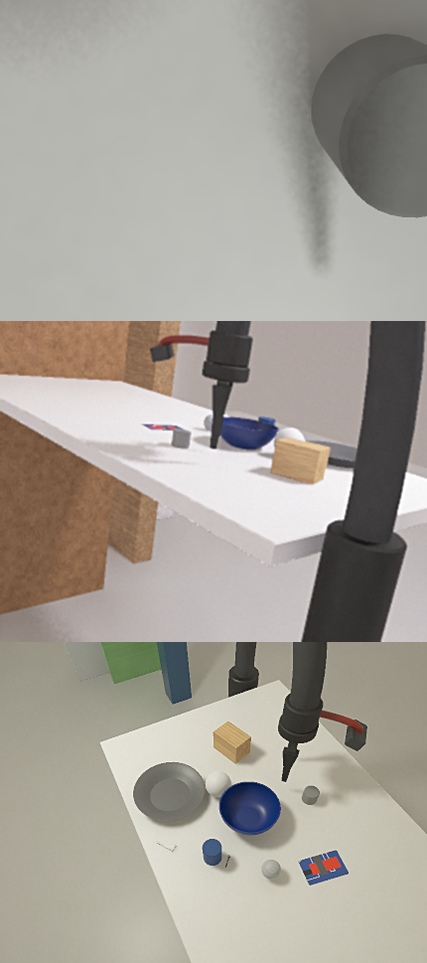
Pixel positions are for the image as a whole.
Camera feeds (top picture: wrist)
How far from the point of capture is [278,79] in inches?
6.19

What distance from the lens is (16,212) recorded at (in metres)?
0.164

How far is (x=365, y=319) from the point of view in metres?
0.181

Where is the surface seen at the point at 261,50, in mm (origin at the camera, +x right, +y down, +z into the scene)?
(11, -26, 155)

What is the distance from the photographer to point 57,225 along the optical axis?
0.166 meters

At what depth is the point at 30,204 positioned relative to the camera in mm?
164

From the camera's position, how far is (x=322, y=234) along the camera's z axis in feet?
0.563

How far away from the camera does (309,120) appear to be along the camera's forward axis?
0.529ft

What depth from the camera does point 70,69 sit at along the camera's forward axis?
0.153 meters

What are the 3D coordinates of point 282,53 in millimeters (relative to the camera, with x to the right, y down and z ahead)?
(16, -25, 155)

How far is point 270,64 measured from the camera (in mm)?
156
